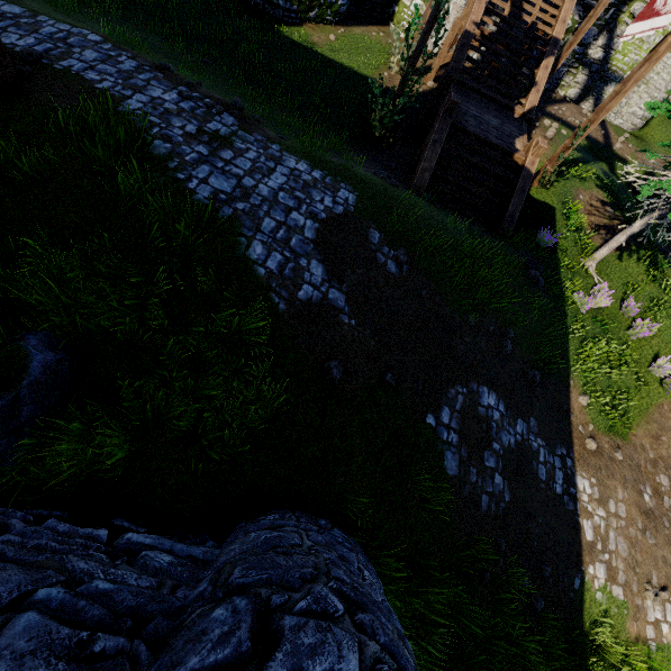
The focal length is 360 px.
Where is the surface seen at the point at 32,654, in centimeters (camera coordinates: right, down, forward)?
(-130, 136, 157)

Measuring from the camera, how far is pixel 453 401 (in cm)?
707

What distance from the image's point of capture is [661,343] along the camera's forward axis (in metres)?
11.9

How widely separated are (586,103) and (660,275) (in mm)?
13027

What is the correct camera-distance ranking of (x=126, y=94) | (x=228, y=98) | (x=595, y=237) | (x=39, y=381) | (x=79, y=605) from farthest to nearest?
(x=595, y=237)
(x=228, y=98)
(x=126, y=94)
(x=39, y=381)
(x=79, y=605)

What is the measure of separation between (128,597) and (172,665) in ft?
2.54

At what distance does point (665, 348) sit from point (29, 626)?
15.9 metres

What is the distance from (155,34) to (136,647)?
16452 mm

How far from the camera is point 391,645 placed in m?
2.18

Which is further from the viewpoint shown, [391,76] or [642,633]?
[391,76]

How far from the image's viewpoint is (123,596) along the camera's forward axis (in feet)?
7.19

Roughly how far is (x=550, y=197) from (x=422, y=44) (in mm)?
6743

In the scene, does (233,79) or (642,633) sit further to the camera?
(233,79)

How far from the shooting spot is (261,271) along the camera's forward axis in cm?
562

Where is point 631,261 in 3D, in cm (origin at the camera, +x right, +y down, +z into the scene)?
(1129, -287, 1368)

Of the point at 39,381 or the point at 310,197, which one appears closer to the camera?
the point at 39,381

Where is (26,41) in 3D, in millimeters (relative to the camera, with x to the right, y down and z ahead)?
(-5816, -5553, 6640)

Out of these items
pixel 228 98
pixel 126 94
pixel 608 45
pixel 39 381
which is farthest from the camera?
pixel 608 45

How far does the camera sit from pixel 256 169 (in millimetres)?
6638

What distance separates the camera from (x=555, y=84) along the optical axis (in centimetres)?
1957

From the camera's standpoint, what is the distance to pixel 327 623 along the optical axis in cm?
199

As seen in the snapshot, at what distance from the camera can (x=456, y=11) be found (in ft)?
53.5

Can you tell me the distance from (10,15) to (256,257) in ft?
24.4
